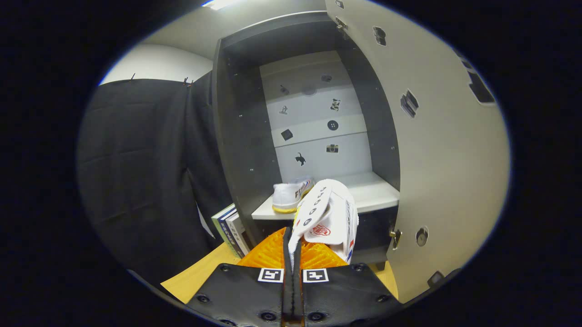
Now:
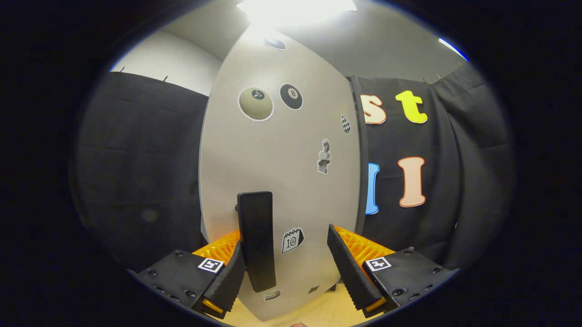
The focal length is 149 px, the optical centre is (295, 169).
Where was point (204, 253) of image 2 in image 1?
on the gripper
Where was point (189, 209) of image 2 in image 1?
[183, 202]
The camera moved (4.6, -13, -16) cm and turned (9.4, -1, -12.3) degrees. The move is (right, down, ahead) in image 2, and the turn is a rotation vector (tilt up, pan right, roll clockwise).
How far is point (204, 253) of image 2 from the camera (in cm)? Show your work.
Match in image 1: it moves with the camera, so can't triangulate
Depth by eye ≈ 7.9 cm
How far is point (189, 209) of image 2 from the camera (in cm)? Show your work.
Match in image 1: (183, 202)
Lens distortion: too large to triangulate
Depth by eye ≈ 83.5 cm
